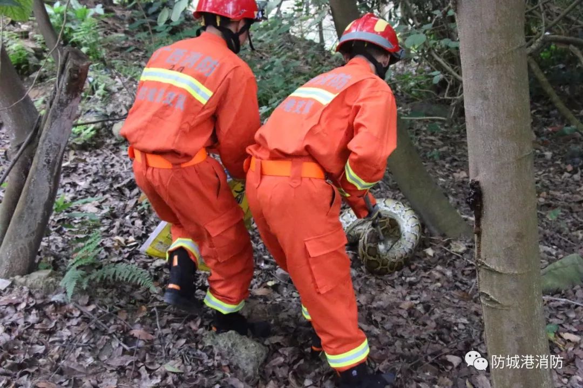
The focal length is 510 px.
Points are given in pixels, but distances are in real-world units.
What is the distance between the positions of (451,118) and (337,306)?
4.47 metres

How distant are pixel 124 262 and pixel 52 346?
1.03m

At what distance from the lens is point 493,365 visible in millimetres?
2172

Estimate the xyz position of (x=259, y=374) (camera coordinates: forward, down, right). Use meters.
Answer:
(3.35, 1.19, -0.21)

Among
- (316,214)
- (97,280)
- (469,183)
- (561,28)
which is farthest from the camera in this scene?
(561,28)

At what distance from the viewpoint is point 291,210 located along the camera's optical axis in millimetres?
2854

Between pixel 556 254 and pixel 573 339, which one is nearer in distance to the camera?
pixel 573 339

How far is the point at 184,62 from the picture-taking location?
3098 mm

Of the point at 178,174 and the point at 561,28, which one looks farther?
the point at 561,28

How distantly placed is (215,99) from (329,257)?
1.17 meters

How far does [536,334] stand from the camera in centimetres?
209

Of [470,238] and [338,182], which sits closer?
[338,182]

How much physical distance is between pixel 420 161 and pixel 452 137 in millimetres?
2597

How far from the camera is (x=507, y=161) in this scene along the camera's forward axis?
6.24 ft

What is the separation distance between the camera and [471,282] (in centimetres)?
443

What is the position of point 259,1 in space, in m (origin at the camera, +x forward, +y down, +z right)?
(3.75, -1.43, -0.24)

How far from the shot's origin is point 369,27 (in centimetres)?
322

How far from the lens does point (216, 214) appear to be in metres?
3.27

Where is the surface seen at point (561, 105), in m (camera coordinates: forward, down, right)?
(6.02, -1.05, 3.21)

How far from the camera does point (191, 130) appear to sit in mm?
3084

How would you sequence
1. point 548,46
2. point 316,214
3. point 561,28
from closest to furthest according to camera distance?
1. point 316,214
2. point 561,28
3. point 548,46

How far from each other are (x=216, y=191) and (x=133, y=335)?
1140 millimetres

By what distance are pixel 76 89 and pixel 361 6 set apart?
162 inches
